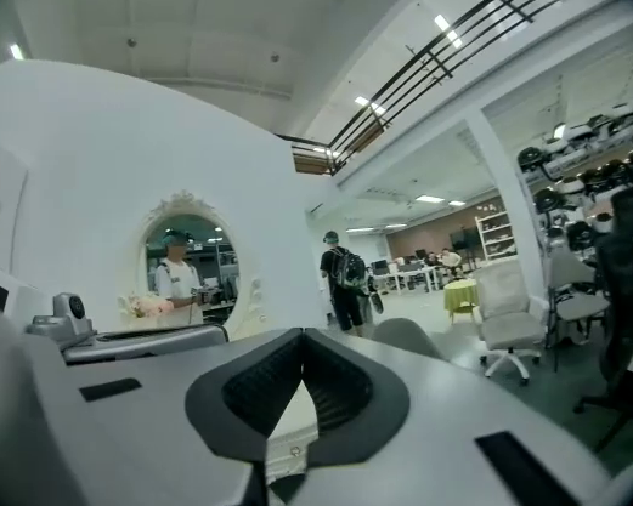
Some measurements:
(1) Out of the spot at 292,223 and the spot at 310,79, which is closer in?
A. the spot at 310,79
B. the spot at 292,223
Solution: B.
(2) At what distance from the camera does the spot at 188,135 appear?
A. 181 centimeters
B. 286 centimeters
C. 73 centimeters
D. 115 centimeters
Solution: C.
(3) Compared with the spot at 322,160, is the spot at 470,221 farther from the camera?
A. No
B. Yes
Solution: B.
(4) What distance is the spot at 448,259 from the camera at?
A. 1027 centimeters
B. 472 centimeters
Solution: B.
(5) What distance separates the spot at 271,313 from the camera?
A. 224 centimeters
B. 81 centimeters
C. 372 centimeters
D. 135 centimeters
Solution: B.
